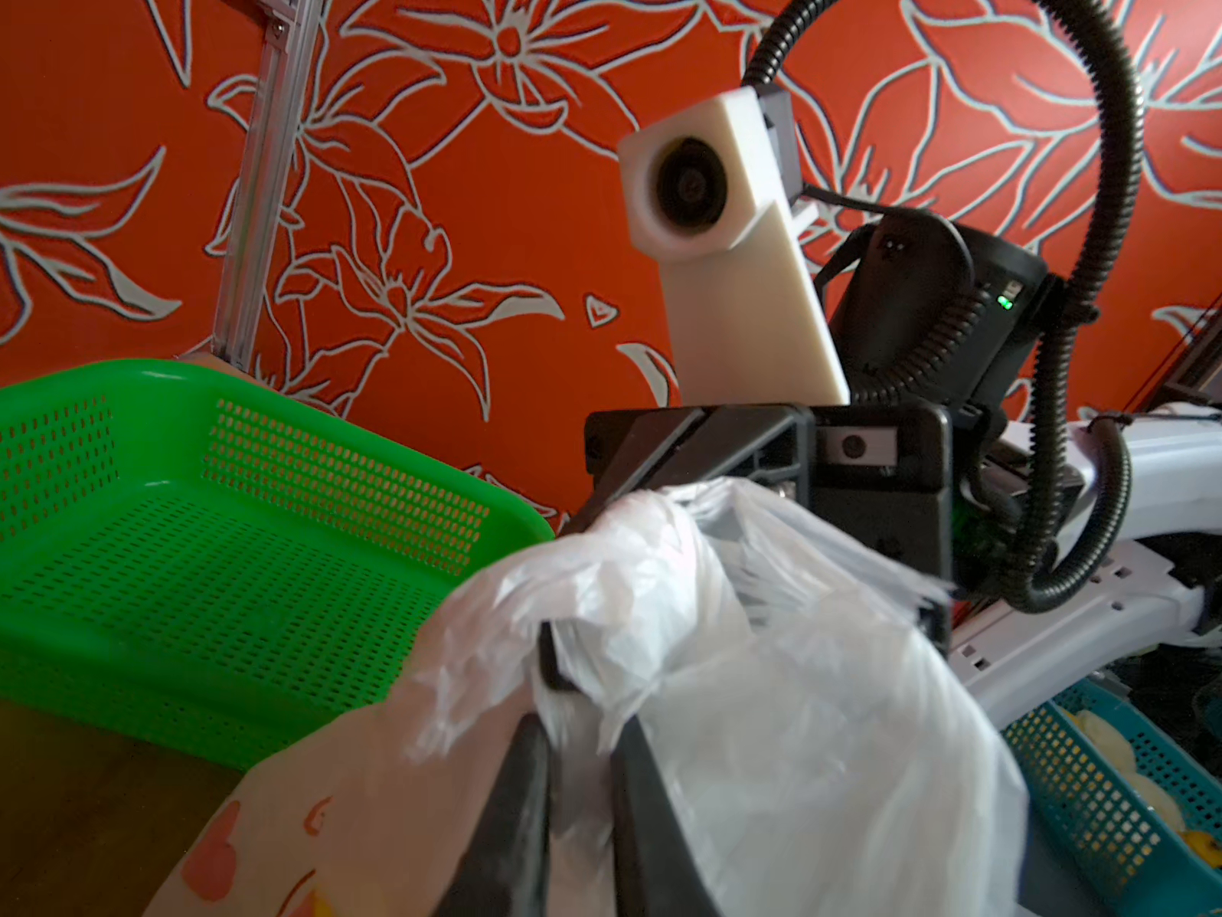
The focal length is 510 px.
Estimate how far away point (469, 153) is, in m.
0.59
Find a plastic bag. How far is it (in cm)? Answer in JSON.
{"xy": [684, 569], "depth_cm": 9.8}
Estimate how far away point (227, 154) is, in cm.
58.4
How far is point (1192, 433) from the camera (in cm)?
24.2
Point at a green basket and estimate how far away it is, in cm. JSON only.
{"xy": [132, 547], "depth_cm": 37.5}
